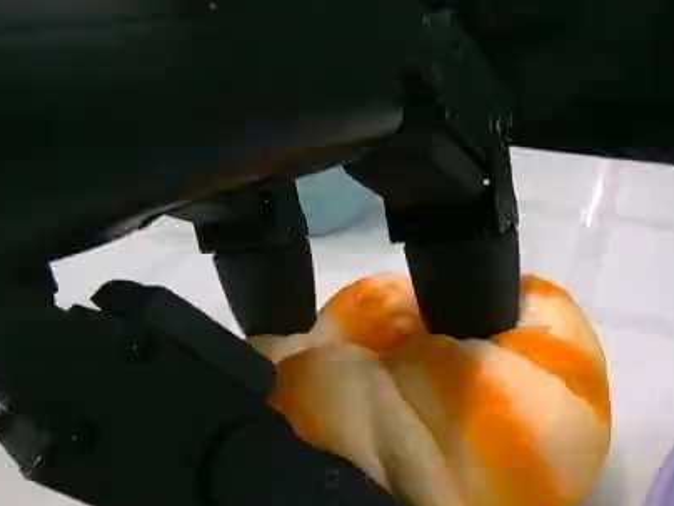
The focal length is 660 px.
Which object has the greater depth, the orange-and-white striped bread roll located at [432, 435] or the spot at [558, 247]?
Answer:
The spot at [558, 247] sits farther back.
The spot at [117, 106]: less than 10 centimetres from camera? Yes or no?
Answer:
Yes.
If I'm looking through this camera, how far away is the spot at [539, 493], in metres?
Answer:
I'd estimate 0.129 metres.
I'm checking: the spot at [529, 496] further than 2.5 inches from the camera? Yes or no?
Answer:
Yes.
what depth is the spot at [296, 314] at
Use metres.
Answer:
That's 0.164 metres.
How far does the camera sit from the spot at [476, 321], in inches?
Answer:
Close to 5.5 inches.
